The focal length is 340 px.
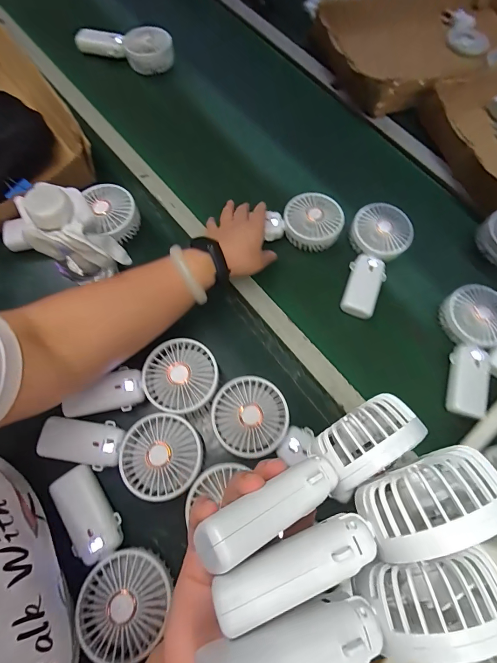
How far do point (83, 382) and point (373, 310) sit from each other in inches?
15.26

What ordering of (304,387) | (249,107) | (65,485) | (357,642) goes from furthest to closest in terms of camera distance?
(249,107), (304,387), (65,485), (357,642)

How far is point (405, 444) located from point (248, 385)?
20.5cm

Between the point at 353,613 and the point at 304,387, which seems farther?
the point at 304,387

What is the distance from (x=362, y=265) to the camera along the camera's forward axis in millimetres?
499

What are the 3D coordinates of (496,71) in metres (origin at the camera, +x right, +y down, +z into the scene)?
(0.490, -0.513, 0.663)

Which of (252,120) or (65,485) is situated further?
(252,120)

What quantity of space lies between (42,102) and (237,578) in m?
0.70

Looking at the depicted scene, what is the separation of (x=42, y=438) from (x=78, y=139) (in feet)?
1.34

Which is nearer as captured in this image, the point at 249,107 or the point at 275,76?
the point at 275,76

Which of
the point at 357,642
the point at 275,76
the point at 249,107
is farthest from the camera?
the point at 249,107

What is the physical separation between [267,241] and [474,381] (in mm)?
342

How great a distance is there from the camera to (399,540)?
185mm

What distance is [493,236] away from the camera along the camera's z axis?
1.714 ft

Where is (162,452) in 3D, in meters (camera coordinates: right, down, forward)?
(-0.093, 0.130, 0.362)

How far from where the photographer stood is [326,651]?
164mm

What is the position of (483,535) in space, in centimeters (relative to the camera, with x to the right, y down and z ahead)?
(12.0, 10.4, 17.1)

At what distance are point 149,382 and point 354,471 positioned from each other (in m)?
0.25

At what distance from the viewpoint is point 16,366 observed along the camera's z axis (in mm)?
274

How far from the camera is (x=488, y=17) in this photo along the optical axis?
32.57 inches

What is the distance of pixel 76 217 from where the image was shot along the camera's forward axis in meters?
0.35

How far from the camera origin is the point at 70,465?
37.8cm

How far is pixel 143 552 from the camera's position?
1.097 feet
